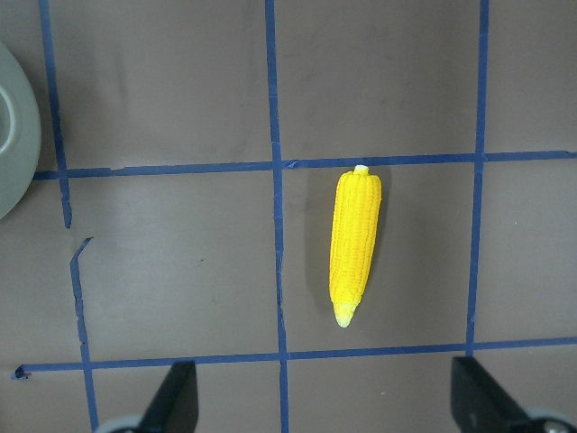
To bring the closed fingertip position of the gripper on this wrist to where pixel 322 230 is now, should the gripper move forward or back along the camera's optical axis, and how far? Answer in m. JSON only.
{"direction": "forward", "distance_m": 0.340}

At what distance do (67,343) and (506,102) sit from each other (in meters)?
0.598

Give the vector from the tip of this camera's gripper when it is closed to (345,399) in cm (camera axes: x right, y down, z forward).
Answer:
(6.1, 17.8, 38.3)

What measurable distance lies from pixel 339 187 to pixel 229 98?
0.158m

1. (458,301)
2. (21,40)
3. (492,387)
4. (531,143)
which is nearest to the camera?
(492,387)

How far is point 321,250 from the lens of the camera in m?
0.505

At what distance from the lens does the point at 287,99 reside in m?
0.471

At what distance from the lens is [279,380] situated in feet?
1.756

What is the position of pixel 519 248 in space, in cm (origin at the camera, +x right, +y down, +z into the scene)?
(28.2, 3.8, 51.2)

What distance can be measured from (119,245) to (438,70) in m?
0.419

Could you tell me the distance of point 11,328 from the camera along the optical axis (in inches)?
20.05

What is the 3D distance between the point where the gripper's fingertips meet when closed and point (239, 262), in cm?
35.1

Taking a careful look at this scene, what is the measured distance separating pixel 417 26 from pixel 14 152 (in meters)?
0.441

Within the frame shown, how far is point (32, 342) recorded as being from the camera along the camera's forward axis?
514 mm

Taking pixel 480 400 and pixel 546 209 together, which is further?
pixel 546 209

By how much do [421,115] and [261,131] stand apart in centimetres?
18.3

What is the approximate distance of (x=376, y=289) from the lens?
516 mm

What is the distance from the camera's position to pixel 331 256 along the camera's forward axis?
0.480 metres

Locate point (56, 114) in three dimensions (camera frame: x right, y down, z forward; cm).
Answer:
(-26.0, -11.6, 46.5)

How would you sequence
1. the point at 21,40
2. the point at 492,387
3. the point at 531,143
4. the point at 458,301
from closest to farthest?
the point at 492,387 < the point at 21,40 < the point at 531,143 < the point at 458,301

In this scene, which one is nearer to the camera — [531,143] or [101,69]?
[101,69]

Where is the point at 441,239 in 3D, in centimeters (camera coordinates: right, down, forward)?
(18.4, 2.6, 50.7)

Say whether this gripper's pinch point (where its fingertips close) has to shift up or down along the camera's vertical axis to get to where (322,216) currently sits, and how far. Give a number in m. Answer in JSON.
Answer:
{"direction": "up", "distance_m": 0.060}

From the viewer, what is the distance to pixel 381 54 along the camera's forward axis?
18.28 inches

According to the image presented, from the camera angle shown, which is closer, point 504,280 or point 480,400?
point 480,400

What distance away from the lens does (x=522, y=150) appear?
49.0cm

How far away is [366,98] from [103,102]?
0.294m
